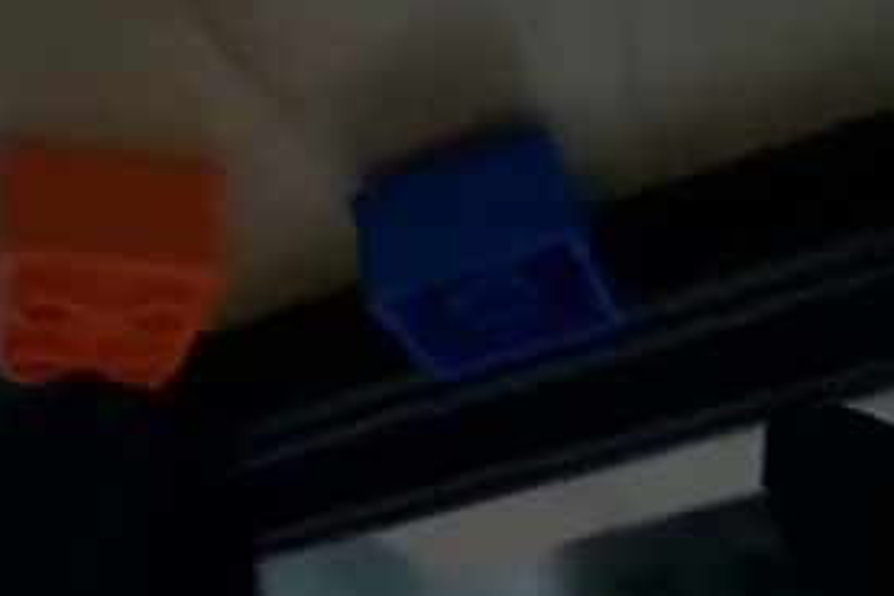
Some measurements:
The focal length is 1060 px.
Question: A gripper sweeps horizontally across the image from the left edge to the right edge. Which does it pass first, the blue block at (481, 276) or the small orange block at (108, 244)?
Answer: the small orange block

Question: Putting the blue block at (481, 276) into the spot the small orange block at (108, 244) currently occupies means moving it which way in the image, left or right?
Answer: left

